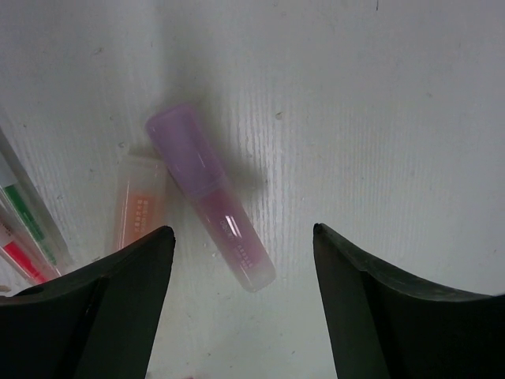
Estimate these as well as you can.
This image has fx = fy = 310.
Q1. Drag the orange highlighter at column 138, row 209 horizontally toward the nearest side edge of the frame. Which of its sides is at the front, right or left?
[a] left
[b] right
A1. [a] left

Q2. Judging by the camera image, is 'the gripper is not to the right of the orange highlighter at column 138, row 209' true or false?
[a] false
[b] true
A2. [a] false

